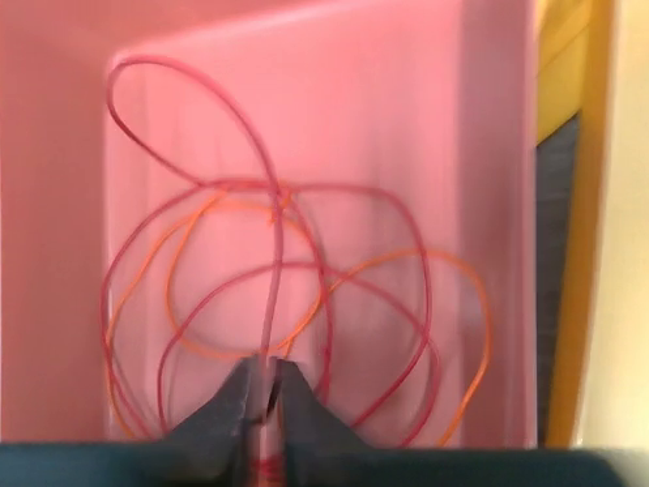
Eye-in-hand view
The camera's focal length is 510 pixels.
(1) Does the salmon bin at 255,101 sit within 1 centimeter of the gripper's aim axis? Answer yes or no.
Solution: no
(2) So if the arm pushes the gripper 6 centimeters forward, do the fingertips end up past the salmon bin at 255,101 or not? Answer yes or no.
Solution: no
